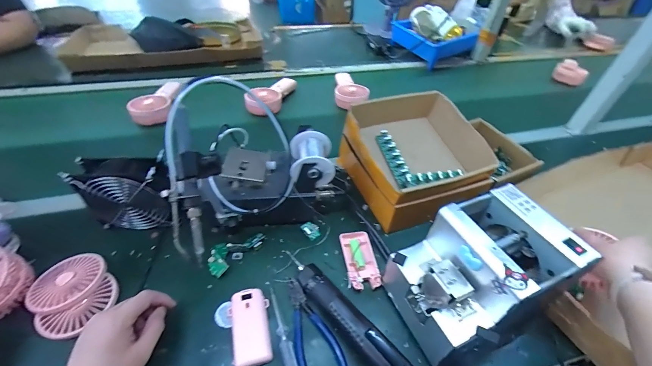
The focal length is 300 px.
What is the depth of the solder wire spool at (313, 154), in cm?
47.5
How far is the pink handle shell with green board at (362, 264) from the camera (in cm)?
46.4
